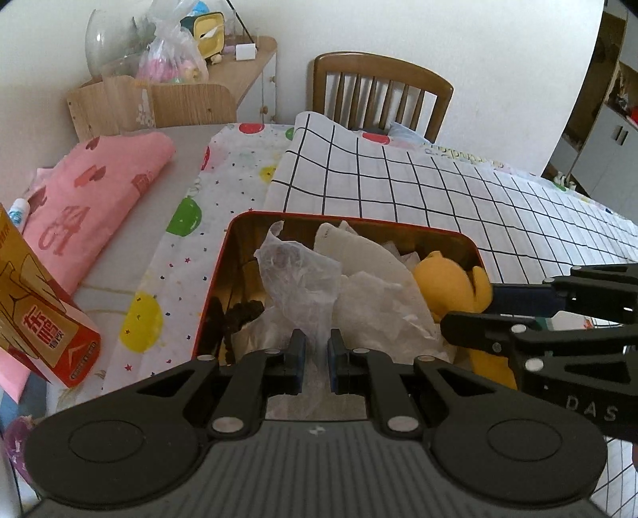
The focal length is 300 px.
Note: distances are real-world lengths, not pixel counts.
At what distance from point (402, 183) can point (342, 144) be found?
0.099 meters

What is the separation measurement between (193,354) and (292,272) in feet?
0.219

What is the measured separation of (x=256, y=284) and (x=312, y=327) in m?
0.112

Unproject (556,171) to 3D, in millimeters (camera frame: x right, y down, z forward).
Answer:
(2271, -897, 2040)

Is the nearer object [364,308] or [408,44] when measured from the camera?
[364,308]

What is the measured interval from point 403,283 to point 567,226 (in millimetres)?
409

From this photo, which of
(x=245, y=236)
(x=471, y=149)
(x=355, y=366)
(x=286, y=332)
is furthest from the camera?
(x=471, y=149)

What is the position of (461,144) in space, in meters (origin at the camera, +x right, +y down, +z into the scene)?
(0.613, -0.515, 1.083)

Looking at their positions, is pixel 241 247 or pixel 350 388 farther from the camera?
pixel 241 247

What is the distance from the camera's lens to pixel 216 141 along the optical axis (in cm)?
35.3

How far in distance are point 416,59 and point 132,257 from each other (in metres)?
1.066

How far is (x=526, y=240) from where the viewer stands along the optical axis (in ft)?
1.033

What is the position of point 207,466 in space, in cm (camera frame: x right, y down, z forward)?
(-2.1, 3.8, 4.5)

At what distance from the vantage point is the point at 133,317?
0.209m

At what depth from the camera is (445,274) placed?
175 mm

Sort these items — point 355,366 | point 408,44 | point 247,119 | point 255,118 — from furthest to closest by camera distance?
1. point 408,44
2. point 255,118
3. point 247,119
4. point 355,366

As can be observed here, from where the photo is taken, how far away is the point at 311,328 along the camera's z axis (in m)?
0.140

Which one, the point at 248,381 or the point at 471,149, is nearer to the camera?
the point at 248,381

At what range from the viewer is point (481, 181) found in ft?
1.260

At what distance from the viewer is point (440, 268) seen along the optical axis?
0.180 meters

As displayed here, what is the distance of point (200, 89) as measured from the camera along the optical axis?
38.9 centimetres

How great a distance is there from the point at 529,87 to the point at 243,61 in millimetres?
1097

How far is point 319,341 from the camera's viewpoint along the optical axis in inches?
5.33
